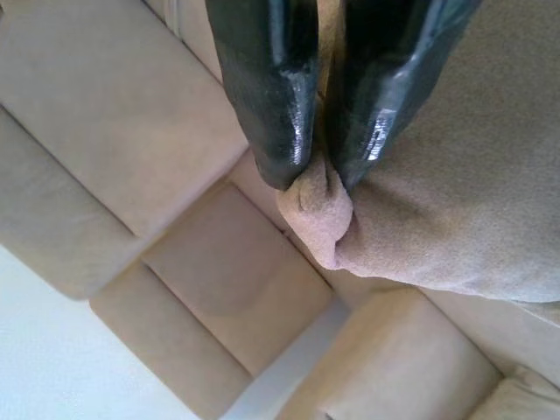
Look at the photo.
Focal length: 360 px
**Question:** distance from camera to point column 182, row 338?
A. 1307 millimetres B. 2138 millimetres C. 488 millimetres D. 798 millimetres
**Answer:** D

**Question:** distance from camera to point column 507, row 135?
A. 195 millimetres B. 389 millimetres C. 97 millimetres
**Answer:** C

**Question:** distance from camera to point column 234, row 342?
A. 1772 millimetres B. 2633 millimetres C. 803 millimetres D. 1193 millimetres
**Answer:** C

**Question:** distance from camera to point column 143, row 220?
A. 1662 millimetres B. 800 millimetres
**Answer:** B

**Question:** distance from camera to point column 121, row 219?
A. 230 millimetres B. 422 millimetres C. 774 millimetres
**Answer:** C

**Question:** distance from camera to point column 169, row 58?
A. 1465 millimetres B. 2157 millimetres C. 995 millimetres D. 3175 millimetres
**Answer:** C

